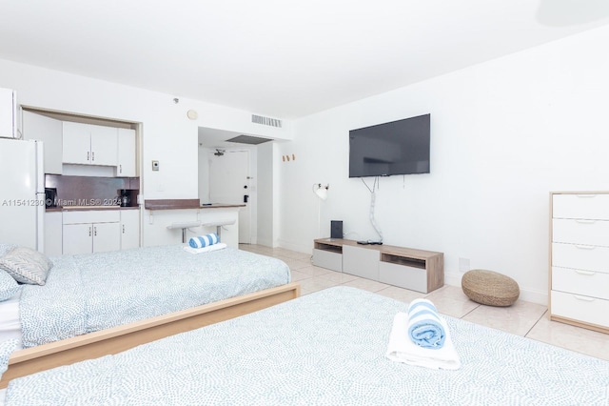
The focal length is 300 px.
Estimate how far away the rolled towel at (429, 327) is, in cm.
103.4
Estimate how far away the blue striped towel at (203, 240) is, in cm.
273.4
